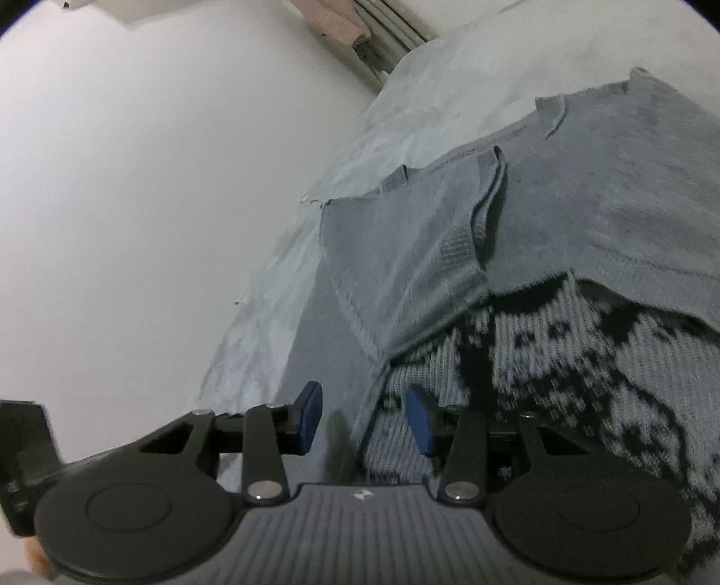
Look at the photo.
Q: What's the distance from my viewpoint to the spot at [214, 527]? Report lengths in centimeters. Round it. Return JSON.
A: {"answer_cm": 4}
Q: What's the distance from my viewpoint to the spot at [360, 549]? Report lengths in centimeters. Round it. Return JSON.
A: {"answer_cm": 4}
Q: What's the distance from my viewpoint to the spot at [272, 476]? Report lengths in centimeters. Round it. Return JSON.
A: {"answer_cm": 6}
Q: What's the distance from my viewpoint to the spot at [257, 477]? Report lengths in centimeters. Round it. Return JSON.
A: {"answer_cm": 6}
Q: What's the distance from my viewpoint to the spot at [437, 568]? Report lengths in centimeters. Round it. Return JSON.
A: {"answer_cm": 4}
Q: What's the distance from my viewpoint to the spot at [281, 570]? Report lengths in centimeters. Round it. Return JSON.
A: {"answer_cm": 4}
